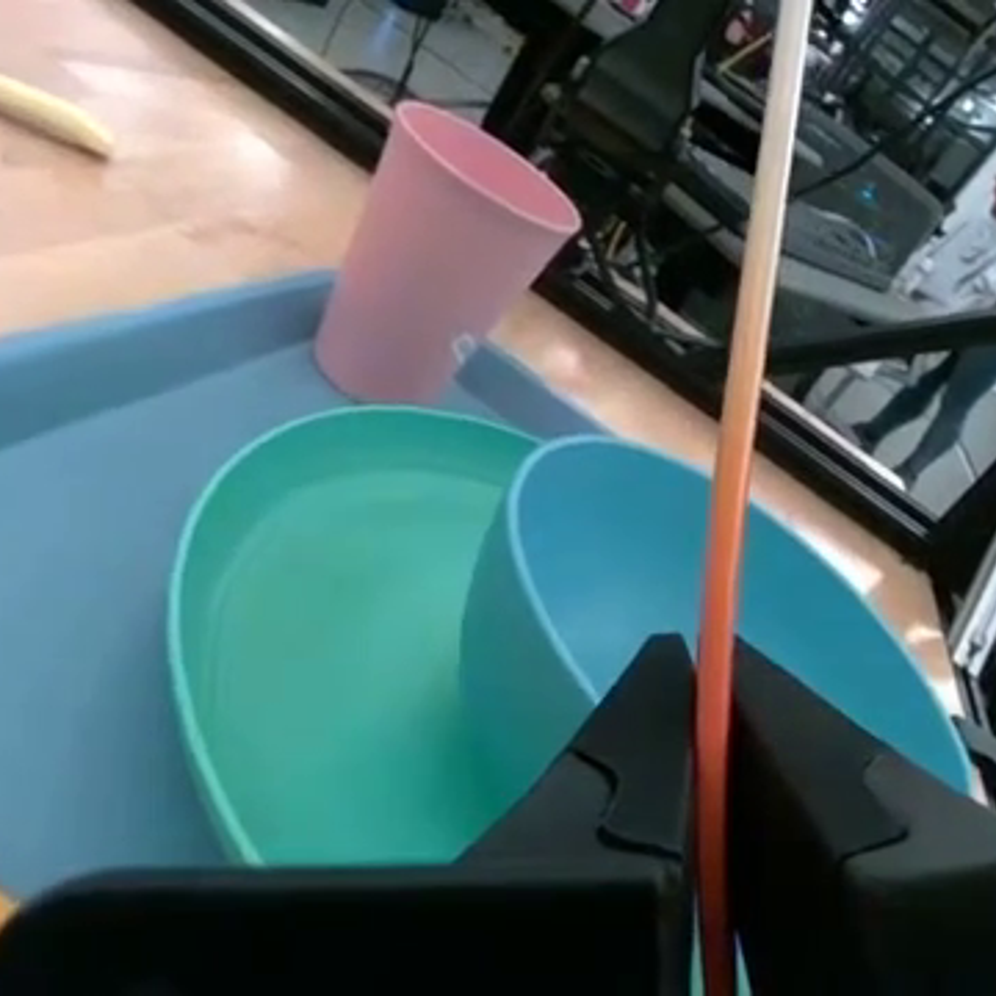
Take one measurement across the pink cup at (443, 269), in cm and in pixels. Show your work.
True size ≈ 6.7 cm
Endpoints: (355, 238), (520, 297)
Size in the image = √((520 − 355)² + (297 − 238)²) = 175 px
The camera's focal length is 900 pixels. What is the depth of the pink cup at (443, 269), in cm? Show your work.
Depth = focal length × true size / size in the image = 900 × 6.7 / 175 = 34.5 cm
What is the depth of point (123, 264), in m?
0.36
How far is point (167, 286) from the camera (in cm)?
36.8
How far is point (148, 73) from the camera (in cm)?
53.0
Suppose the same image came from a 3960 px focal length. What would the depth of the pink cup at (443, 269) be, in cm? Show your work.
Depth = focal length × true size / size in the image = 3960 × 6.7 / 175 = 151.6 cm
